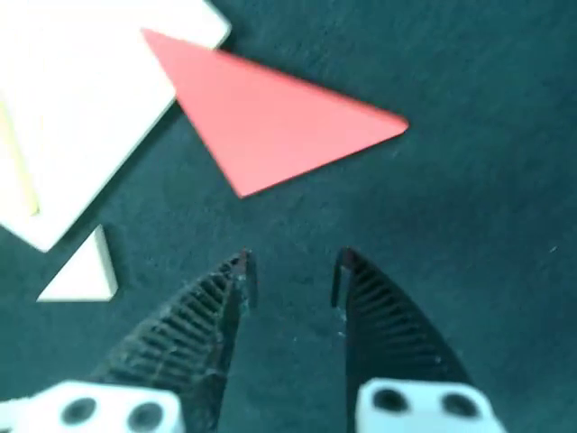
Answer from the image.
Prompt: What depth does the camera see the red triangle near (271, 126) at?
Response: 15.8 cm.

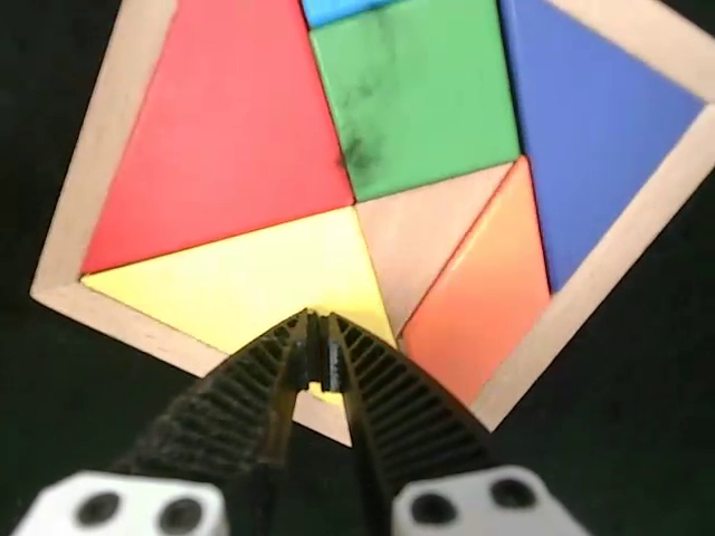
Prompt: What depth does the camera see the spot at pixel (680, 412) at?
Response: 13.9 cm.

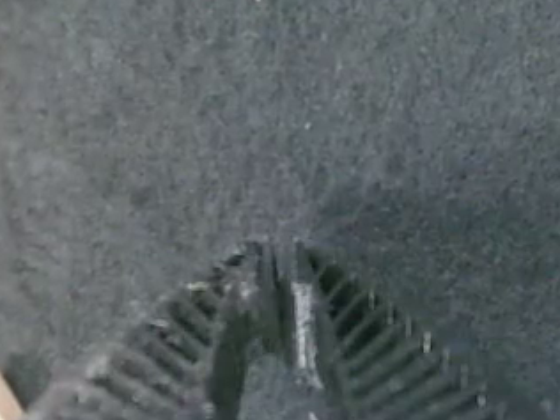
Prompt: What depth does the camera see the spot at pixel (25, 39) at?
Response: 13.4 cm.

